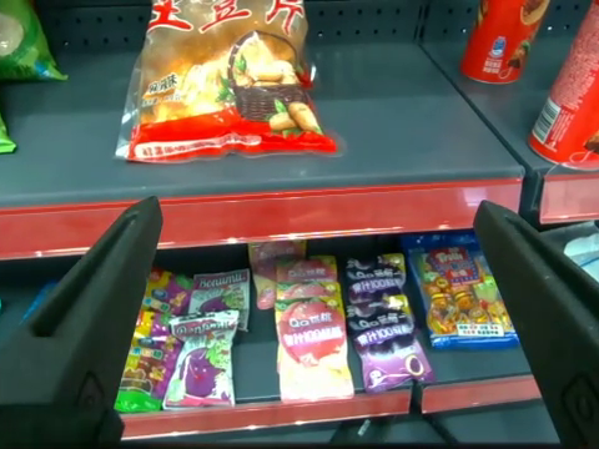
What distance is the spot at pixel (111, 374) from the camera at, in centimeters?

approximately 8.4 centimeters

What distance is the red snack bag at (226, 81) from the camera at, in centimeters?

approximately 33.1 centimeters

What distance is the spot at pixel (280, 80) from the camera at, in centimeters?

approximately 33.5 centimeters

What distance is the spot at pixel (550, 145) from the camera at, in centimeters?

approximately 35.1 centimeters

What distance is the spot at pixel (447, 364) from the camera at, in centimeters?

approximately 64.6 centimeters

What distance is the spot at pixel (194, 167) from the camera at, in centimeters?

approximately 33.5 centimeters

